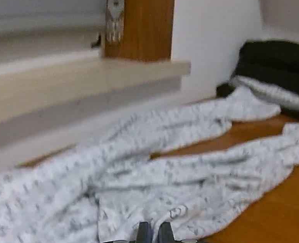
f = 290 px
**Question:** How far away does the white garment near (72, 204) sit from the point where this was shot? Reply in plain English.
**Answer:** 259 mm.

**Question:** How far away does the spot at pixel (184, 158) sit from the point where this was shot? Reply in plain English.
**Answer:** 379 mm.

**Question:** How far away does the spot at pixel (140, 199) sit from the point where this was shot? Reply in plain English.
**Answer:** 283 mm.

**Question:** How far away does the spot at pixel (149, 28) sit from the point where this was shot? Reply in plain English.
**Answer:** 500 mm.

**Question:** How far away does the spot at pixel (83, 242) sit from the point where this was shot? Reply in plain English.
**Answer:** 218 mm.

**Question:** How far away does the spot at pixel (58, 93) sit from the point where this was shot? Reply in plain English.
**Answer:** 358 mm.

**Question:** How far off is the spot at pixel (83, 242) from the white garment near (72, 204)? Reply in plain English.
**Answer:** About 50 mm apart.

